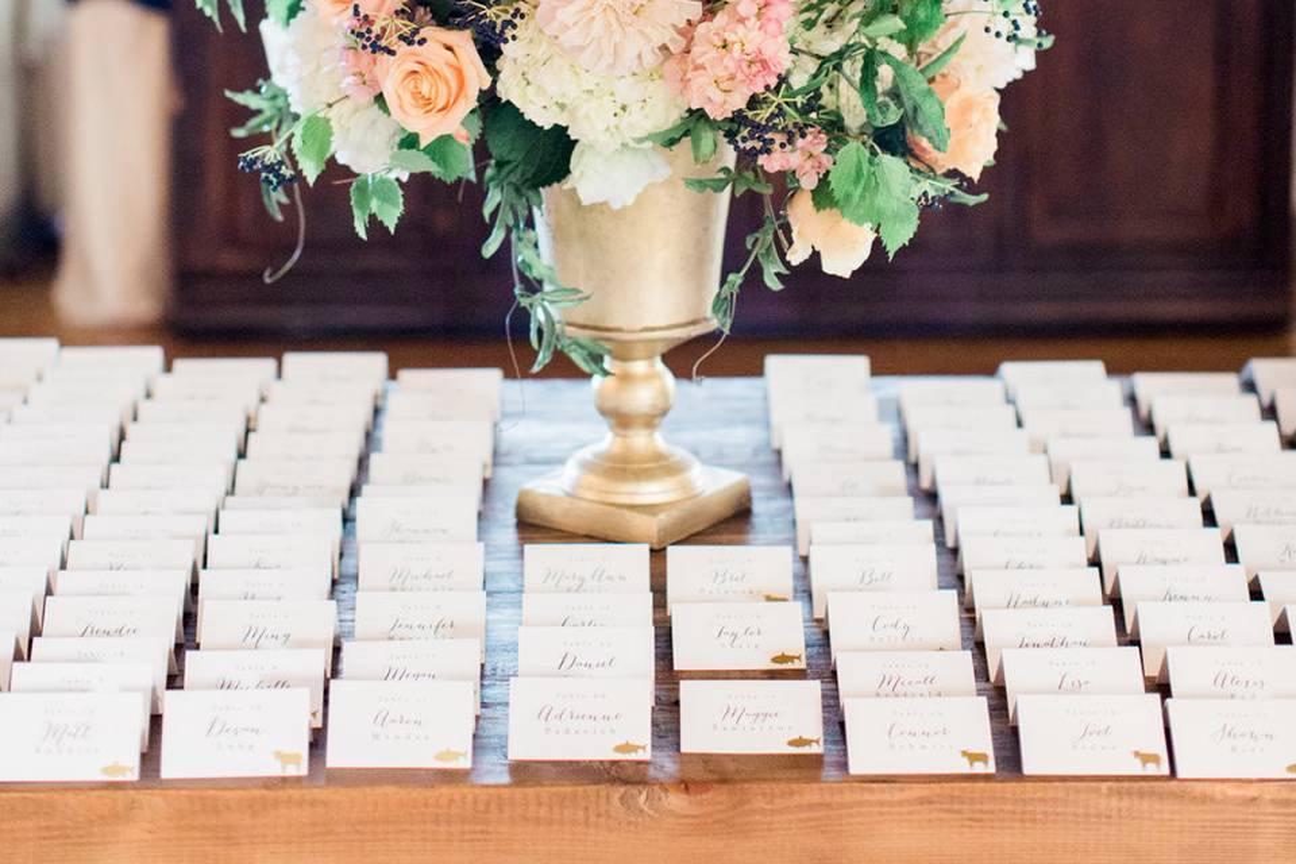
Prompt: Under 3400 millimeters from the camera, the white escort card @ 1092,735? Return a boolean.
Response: True

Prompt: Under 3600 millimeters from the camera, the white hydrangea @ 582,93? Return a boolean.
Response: True

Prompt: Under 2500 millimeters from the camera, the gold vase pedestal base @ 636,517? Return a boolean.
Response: True

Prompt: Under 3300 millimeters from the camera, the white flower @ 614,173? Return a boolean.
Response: True

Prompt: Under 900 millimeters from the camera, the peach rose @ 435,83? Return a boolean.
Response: False

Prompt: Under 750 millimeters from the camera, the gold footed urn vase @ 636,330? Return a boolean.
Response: False

